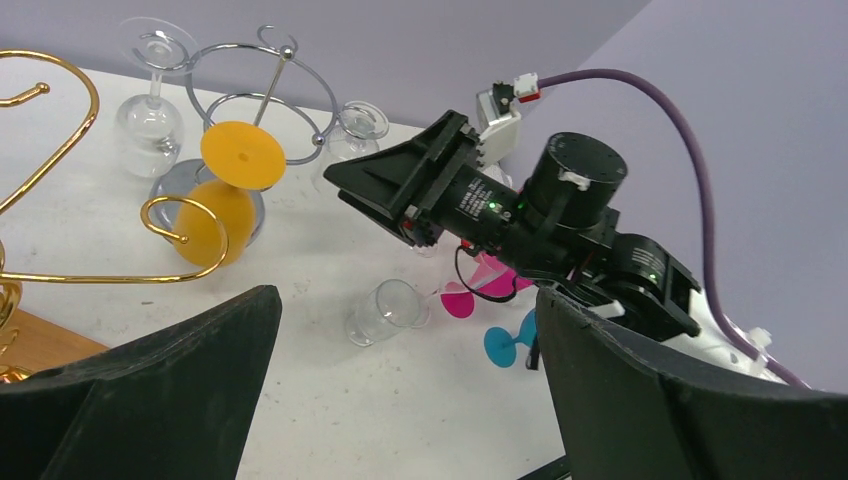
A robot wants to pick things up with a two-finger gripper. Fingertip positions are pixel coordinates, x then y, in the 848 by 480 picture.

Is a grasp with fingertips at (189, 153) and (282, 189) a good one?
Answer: Yes

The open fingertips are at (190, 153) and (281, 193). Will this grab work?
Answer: Yes

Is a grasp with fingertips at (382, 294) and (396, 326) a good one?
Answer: No

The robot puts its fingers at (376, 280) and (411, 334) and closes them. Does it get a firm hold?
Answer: Yes

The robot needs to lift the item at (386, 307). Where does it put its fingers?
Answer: [[369, 284], [406, 337]]

